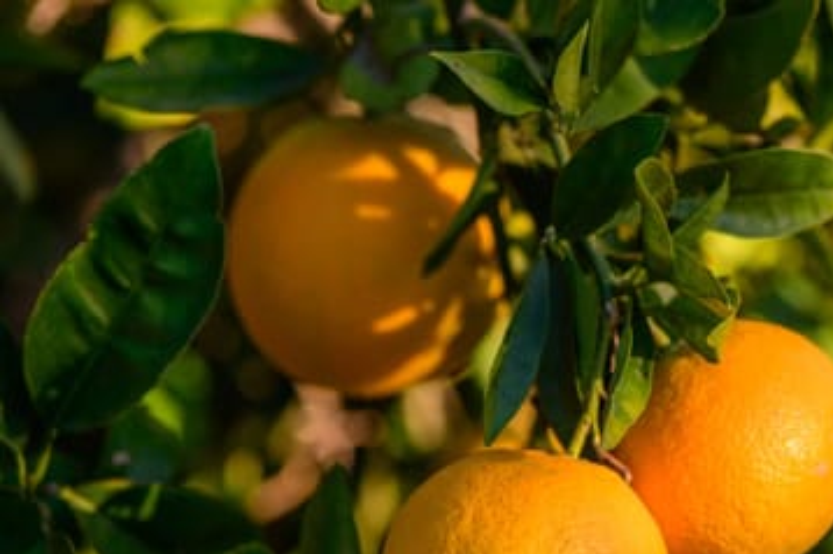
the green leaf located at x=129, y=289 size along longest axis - 89 mm
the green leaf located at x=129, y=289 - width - 40 mm
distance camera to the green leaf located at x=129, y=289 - 706 mm
